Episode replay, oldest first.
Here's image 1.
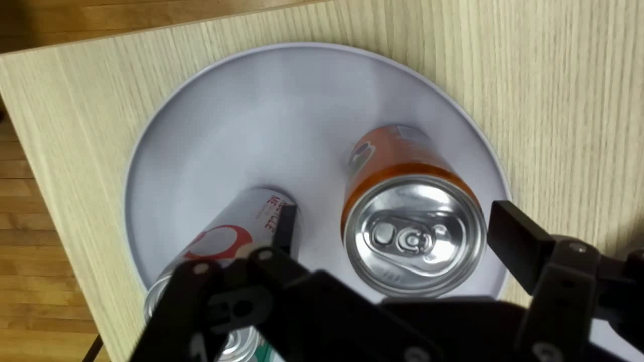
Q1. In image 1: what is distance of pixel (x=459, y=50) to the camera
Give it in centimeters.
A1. About 21.5 cm.

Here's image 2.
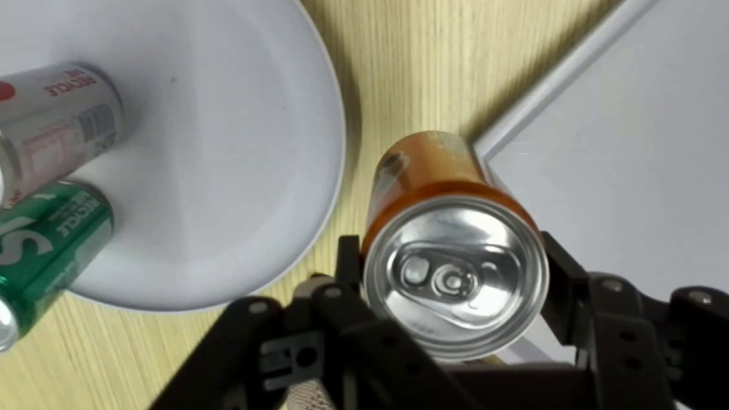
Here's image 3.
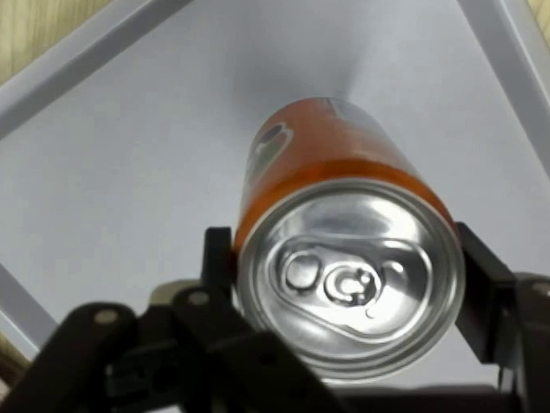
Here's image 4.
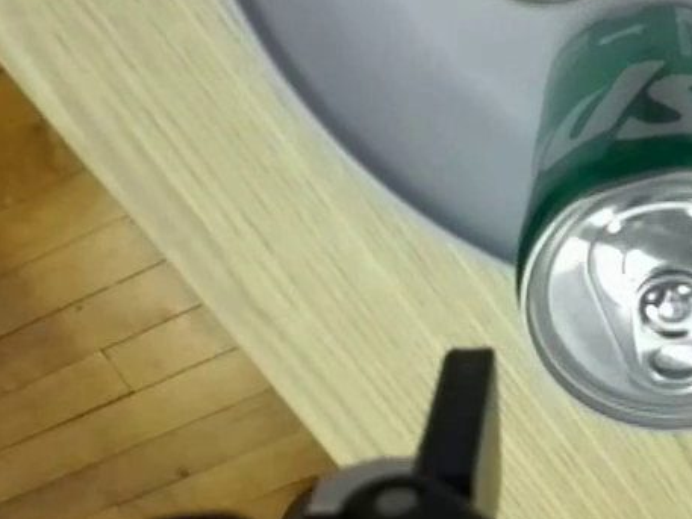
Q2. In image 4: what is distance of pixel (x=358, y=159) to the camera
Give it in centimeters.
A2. About 28.9 cm.

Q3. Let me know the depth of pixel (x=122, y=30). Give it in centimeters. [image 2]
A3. About 27.1 cm.

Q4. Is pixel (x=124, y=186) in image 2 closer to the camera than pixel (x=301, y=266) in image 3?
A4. No.

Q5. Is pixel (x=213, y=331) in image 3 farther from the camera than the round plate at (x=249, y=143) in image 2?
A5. No.

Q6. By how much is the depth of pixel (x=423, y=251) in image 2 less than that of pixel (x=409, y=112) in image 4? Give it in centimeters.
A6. 14.4 cm.

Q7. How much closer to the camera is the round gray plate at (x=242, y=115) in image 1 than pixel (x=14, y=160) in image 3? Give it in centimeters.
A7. 5.0 cm.

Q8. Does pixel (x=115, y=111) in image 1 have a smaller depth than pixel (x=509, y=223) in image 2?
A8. No.

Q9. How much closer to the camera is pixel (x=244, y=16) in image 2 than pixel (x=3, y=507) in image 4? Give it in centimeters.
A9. 112.6 cm.

